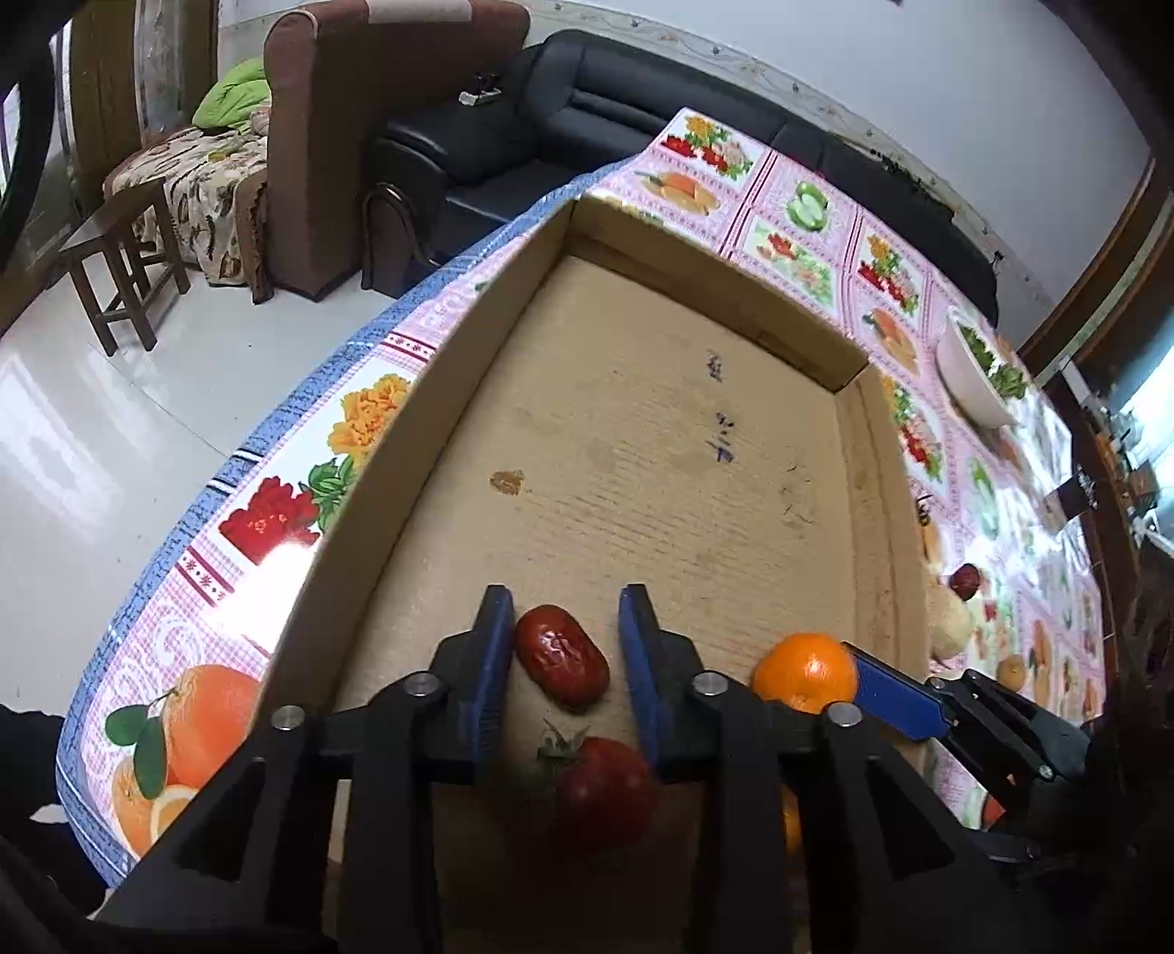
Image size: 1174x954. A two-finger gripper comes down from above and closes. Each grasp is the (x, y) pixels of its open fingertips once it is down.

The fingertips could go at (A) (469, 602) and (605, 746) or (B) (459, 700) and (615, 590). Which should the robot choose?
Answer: B

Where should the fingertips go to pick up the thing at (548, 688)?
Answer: [[500, 680], [594, 625]]

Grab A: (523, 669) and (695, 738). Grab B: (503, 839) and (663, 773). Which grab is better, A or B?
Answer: B

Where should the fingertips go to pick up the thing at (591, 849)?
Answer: [[498, 800], [659, 771]]

